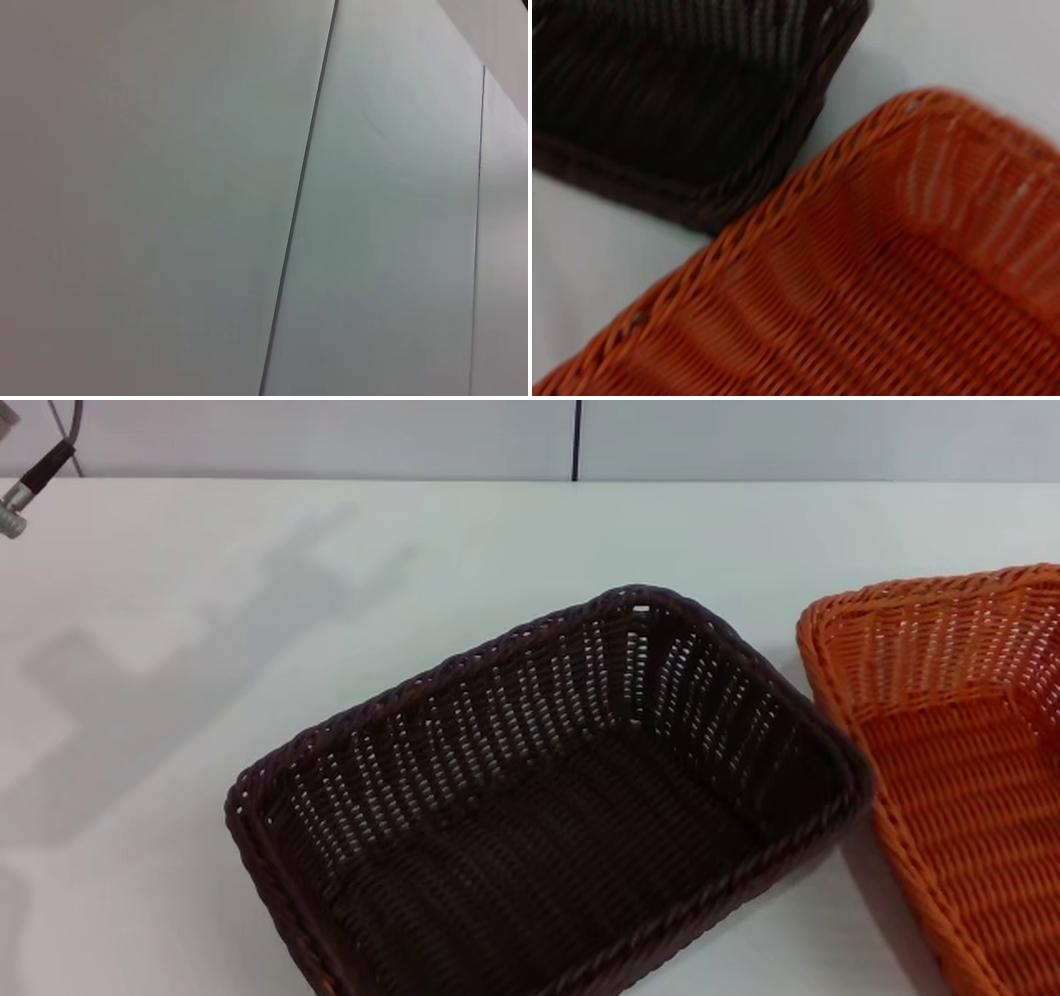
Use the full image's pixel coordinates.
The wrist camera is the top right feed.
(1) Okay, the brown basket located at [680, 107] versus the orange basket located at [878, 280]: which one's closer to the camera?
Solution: the orange basket
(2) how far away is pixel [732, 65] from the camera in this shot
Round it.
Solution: 0.43 m
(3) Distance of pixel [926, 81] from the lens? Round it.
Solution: 0.43 m
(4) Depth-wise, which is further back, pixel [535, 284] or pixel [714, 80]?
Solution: pixel [714, 80]
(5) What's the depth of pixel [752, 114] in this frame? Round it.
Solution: 0.41 m
